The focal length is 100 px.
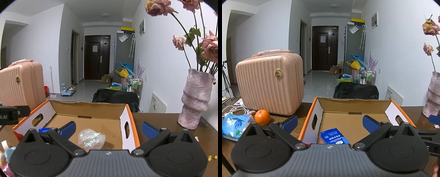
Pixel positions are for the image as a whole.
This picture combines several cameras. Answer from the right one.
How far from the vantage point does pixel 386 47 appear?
1.306 meters

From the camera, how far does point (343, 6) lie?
2.648m

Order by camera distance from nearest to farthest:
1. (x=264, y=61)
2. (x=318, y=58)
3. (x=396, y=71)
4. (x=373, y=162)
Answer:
(x=373, y=162) → (x=264, y=61) → (x=396, y=71) → (x=318, y=58)

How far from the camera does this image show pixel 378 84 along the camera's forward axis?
1.659 meters

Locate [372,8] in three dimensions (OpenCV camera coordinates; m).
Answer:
(0.940, -1.860, 1.588)

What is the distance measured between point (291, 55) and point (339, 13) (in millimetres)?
4330

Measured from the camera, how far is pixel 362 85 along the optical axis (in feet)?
3.591

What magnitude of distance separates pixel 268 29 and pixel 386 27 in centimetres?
277.0

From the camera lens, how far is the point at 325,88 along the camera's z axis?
272.2 centimetres

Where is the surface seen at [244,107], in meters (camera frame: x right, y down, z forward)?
(-0.440, 0.087, 0.380)

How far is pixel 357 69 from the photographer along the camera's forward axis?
2.341m

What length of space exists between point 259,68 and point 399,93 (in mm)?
1283

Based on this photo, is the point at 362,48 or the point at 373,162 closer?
the point at 373,162

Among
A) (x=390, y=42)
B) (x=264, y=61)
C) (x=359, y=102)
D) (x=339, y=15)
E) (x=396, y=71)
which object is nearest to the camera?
(x=264, y=61)

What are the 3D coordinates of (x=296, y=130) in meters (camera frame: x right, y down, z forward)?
(-0.113, 0.132, 0.309)

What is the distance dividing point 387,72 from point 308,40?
3.481 metres

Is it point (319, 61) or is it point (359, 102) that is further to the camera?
point (319, 61)

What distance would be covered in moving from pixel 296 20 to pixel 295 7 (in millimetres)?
394

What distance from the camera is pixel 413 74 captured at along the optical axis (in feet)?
2.452

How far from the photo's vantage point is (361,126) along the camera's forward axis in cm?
34.2

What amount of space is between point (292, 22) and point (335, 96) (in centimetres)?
241.4

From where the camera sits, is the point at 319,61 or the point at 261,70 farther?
the point at 319,61

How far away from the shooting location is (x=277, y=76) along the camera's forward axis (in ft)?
0.974
